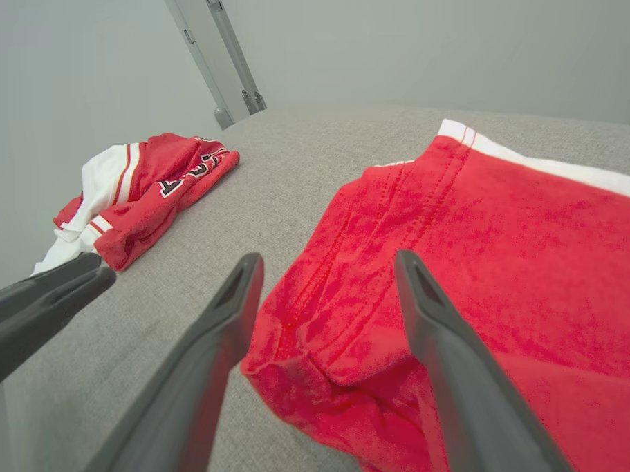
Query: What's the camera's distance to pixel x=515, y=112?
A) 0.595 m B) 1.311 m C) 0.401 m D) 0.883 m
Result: A
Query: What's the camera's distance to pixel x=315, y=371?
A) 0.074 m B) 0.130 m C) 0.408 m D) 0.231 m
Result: B
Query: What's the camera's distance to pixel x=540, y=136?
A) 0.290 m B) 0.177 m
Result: A
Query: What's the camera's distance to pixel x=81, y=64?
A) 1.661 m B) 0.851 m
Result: B
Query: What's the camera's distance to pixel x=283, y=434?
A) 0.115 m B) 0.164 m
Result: B
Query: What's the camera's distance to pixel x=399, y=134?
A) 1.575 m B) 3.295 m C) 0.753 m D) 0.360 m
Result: D
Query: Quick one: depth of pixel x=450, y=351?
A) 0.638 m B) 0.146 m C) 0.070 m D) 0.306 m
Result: C
